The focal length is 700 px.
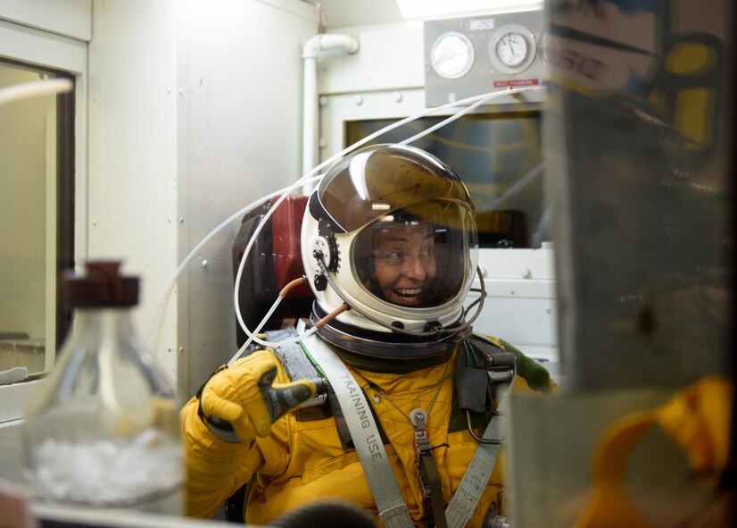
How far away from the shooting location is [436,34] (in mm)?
2600

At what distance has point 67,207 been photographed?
85.9 inches

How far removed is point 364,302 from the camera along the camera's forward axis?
1.93 metres

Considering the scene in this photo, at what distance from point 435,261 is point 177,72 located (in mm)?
984

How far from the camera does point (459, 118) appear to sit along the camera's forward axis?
108 inches

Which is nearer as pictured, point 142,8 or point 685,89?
point 685,89

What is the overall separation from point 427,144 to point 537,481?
2.22 m

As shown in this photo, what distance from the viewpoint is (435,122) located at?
8.98ft

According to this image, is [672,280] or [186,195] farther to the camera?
[186,195]

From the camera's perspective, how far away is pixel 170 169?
2.17 m

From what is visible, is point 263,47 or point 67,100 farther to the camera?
point 263,47

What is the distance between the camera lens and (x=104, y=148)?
7.26 ft

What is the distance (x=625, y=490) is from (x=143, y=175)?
73.5 inches

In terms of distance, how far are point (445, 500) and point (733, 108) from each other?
4.56 feet

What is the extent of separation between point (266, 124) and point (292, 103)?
0.65ft

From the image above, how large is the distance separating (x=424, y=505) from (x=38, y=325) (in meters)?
1.19

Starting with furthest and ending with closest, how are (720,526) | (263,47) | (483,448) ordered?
(263,47), (483,448), (720,526)

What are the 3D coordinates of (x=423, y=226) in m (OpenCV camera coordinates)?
(0.16, -0.11, 2.04)

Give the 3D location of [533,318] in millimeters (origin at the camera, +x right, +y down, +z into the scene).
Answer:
(604, 200, 2580)

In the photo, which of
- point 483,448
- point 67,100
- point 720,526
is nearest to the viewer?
point 720,526

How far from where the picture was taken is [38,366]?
79.1 inches

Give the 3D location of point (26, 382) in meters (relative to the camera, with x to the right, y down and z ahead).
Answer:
(-0.95, 0.33, 1.95)

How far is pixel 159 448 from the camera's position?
837 mm
